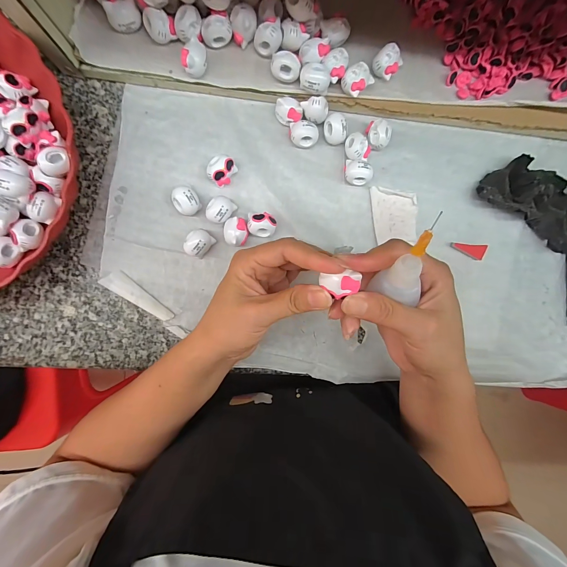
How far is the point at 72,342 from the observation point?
26.8cm

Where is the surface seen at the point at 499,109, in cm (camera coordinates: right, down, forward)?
(20.2, -16.3, 27.1)

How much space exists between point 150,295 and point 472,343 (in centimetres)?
31.5

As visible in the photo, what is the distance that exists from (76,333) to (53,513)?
5.35 inches

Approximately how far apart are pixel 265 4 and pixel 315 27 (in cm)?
4.5

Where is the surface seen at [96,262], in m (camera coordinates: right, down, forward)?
(-0.173, -0.019, 0.268)

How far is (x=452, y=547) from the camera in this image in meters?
0.18

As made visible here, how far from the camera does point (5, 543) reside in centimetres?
17.4

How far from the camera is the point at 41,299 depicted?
0.27 m

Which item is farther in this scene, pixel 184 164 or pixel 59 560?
pixel 184 164

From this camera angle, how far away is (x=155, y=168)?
267mm

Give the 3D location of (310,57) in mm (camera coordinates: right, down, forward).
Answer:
(23, -191, 247)

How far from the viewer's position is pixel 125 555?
0.16 metres

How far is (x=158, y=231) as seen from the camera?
0.883 feet

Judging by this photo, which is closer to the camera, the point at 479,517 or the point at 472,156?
the point at 479,517

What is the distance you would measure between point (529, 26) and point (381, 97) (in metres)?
0.14

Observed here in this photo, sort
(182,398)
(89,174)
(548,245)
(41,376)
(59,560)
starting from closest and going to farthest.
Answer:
(59,560) → (182,398) → (89,174) → (548,245) → (41,376)

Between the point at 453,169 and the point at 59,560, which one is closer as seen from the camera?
the point at 59,560

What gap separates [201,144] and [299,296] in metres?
0.18

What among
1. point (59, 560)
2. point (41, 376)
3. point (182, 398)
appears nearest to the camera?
point (59, 560)

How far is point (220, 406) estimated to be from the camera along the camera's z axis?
11.12 inches

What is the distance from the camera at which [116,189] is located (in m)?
0.26
